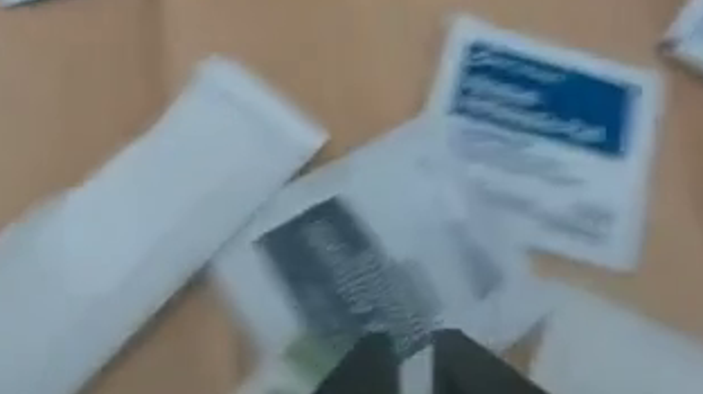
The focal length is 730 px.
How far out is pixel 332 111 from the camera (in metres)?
0.16

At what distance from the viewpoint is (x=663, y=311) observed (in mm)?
149

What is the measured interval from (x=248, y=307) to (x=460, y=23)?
3.21 inches

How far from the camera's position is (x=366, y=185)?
6.02 inches

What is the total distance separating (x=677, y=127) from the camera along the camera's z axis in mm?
165

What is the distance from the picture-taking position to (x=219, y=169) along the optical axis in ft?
0.49

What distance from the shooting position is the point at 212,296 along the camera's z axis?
0.14 m

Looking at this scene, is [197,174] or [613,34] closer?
[197,174]

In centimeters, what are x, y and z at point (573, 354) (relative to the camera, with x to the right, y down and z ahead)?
(4.4, 3.1, 14.4)

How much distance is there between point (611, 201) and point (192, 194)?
8.8 centimetres

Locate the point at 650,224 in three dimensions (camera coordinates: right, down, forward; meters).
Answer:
(0.064, 0.006, 0.156)

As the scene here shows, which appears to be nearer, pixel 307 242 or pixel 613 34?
pixel 307 242

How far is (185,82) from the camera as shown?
161 mm

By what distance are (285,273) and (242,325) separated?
1.3cm

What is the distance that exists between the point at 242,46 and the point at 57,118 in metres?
0.04

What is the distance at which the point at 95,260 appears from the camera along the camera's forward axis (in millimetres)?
142

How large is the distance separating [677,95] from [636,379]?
2.63 inches

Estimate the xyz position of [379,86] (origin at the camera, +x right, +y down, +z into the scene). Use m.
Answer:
(0.006, -0.024, 0.163)

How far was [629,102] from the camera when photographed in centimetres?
16.6

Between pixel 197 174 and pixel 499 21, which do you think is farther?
pixel 499 21

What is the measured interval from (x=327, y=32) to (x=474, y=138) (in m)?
0.04
